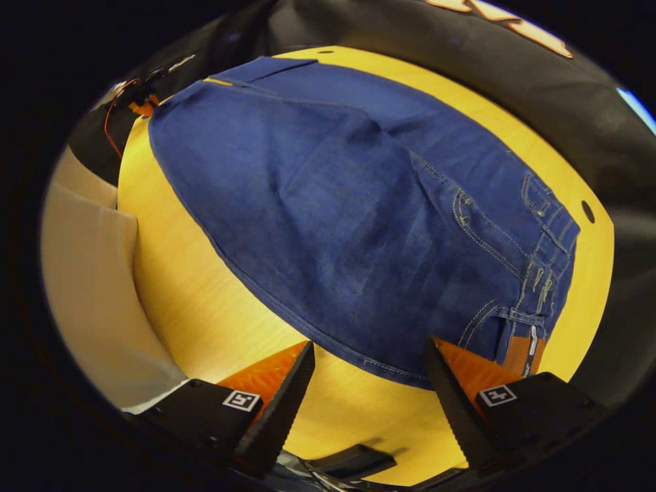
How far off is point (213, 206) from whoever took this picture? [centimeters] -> 19.2 cm
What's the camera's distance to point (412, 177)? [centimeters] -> 19.7 cm
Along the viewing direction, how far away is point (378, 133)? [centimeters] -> 21.8 cm
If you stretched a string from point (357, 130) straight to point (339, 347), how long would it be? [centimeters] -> 24.9 cm
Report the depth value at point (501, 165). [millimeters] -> 204 mm
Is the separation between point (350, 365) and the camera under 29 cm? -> yes
